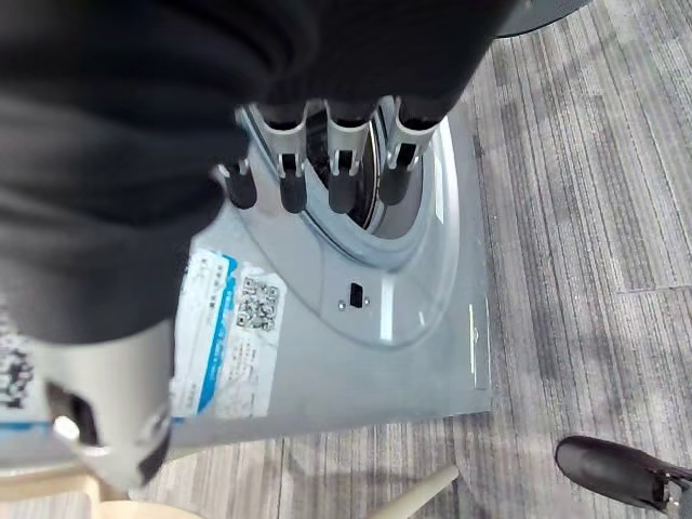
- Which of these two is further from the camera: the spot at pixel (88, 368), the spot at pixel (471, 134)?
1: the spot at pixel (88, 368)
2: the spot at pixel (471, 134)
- 2
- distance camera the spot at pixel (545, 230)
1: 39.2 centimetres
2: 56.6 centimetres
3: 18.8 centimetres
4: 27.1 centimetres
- 2
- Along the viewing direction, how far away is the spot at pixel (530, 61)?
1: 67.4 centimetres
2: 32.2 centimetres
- 1
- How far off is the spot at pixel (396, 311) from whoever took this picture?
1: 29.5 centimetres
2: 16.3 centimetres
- 1
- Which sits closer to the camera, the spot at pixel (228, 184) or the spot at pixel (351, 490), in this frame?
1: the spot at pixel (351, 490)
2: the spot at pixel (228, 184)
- 2
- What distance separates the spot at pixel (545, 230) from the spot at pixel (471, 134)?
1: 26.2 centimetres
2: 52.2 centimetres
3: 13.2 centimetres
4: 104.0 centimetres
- 1
